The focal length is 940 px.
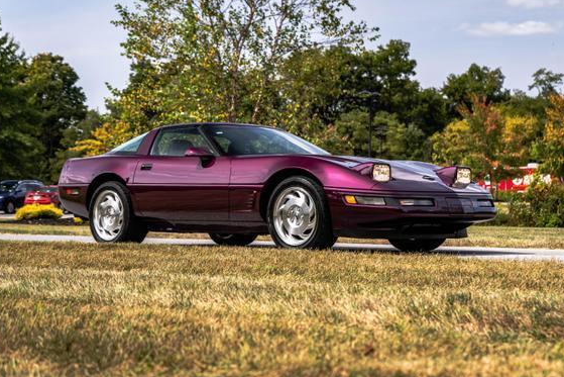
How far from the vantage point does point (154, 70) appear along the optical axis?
24640mm

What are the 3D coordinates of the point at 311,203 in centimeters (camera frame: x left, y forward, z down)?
(-29, 943, 15)

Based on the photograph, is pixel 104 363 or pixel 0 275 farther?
pixel 0 275

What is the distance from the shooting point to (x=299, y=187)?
948 cm

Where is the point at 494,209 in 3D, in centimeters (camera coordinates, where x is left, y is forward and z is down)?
(-230, 1008, 23)

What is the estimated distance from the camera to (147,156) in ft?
36.0

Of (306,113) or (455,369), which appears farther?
(306,113)

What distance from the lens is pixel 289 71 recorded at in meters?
24.1

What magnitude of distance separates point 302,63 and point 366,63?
182 feet

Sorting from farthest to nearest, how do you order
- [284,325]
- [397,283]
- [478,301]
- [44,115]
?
[44,115] → [397,283] → [478,301] → [284,325]

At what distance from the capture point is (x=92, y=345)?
3.66 m

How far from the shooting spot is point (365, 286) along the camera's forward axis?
18.4ft

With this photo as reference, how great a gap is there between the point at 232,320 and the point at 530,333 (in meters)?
1.29

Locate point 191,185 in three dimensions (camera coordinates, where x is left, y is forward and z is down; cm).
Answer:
(100, 1035, -3)

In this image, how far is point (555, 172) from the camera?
3504 cm

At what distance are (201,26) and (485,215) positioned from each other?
14894mm

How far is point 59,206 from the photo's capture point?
146 ft

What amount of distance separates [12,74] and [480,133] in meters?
23.3

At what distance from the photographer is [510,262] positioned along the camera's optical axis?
26.0 feet

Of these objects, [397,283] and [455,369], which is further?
[397,283]

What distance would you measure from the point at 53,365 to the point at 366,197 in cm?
603

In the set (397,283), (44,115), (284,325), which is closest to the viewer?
(284,325)

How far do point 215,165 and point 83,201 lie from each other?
85.8 inches
